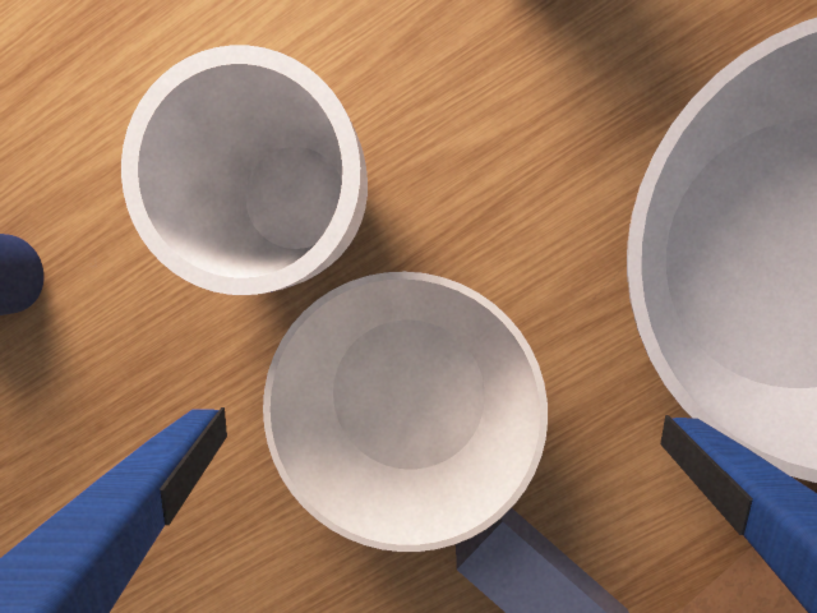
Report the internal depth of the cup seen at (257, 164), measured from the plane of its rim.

50 millimeters

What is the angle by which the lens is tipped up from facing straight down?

6°

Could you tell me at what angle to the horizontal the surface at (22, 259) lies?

88°

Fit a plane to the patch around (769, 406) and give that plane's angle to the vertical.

41°

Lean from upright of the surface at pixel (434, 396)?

90°

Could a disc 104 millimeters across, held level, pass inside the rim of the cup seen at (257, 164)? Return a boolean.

false

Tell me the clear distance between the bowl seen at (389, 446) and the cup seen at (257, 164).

7 millimeters

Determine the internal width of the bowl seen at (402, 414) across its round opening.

86 millimeters

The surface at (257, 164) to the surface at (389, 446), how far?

114 millimeters

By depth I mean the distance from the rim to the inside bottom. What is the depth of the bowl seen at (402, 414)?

24 millimeters

